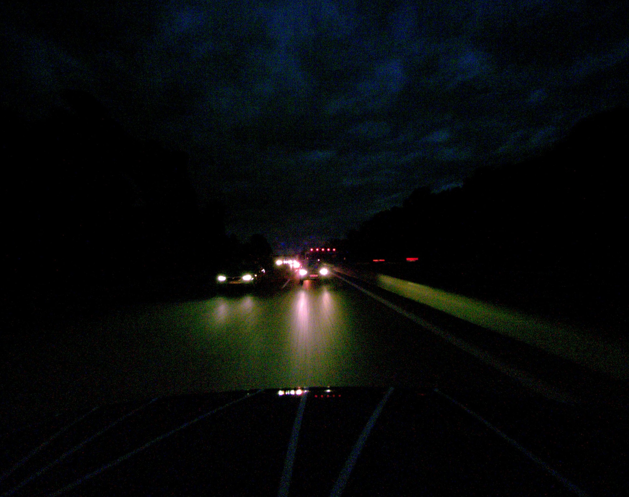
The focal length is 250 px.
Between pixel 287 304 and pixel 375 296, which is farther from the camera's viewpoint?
pixel 375 296

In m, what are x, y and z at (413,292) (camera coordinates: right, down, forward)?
(3.45, 1.52, 8.87)

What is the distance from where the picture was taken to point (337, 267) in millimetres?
30170

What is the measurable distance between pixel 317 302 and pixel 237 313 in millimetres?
3012

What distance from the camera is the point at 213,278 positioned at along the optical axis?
2345cm

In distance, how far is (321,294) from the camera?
1151 centimetres

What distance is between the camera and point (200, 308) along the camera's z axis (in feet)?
28.8

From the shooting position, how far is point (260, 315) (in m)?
7.47

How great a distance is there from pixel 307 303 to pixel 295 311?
4.82ft

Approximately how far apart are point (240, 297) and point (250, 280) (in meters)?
1.94

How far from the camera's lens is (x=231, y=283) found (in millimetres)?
12806

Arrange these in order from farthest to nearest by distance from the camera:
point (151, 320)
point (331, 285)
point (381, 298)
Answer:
point (331, 285) > point (381, 298) > point (151, 320)

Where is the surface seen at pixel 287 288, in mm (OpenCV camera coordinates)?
(-1534, 2256, 14340)

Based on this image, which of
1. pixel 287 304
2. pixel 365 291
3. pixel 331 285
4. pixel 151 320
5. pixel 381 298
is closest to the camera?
pixel 151 320

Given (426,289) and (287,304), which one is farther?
(287,304)

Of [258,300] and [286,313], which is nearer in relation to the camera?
[286,313]

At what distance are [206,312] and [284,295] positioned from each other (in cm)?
409

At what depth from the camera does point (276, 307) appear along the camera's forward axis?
28.2 feet

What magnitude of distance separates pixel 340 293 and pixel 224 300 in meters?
5.09

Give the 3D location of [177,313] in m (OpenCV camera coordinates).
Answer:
(-4.55, 2.13, 8.13)

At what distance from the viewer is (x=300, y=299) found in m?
10.1

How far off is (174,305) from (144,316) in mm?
1803

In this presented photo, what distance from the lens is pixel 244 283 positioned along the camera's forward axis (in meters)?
12.9
